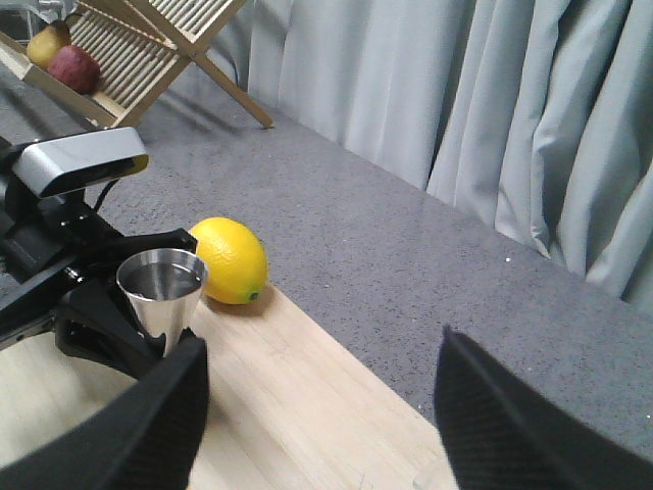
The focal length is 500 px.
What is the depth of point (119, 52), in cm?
80.9
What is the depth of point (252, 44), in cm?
97.8
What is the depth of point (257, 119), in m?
0.869
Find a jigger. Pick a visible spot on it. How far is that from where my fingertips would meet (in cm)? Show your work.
Where the fingertips would meet: pixel (332, 370), depth: about 11.7 cm
Jigger: pixel (161, 281), depth: about 28.5 cm
Ahead = object depth - fingertip depth = 28.5 - 11.7 = 16.8 cm
Right of the fingertips: about -9.6 cm
Down from the fingertips: about -0.5 cm
Straight-line distance = sqrt(ahead^2 + right^2 + down^2) = sqrt(16.8^2 + (-9.6)^2 + (-0.5)^2) = 19.4 cm
